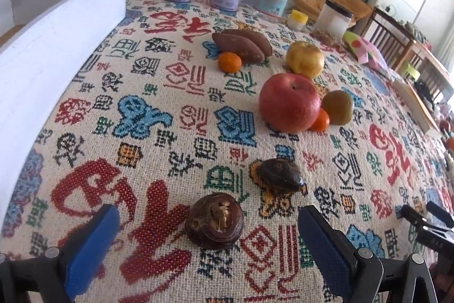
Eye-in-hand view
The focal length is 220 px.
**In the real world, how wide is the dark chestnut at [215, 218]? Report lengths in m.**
Looks like 0.041 m.

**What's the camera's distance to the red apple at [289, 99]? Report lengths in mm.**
I'd say 194 mm.

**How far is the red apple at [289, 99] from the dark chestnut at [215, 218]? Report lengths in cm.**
~13.0 cm

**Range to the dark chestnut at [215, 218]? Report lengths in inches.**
Maybe 5.6 in.

